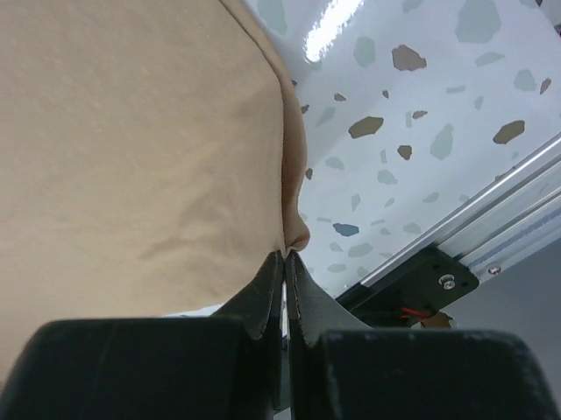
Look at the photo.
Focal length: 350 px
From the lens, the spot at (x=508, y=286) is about 0.316 m away.
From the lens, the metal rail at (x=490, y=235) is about 0.273 m away.
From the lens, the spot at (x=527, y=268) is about 0.299 m away.
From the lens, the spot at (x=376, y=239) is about 0.273 m away.
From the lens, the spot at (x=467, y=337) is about 0.033 m away.
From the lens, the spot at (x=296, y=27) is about 0.170 m away.
